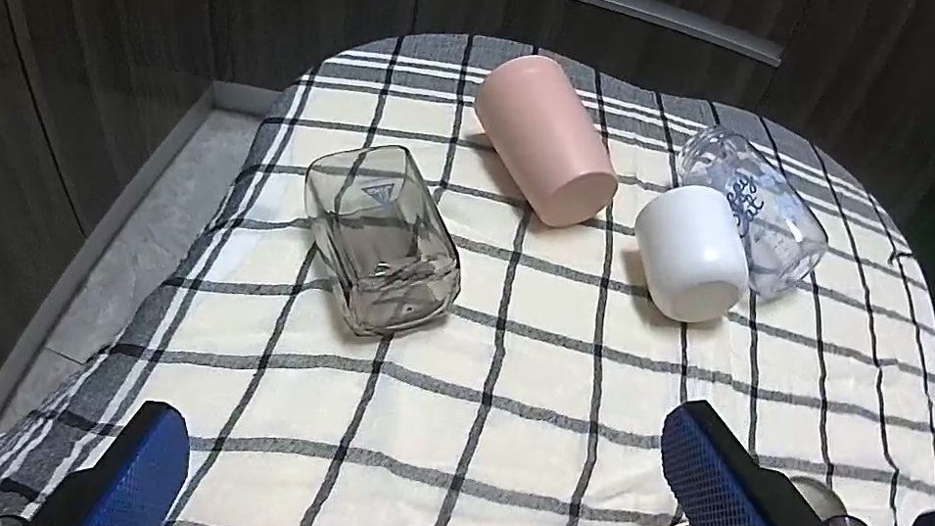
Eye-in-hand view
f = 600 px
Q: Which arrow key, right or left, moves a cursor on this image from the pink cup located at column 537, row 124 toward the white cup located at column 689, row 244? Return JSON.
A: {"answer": "right"}
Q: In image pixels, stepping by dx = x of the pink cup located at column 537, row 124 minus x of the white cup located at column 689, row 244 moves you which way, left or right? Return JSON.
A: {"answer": "left"}
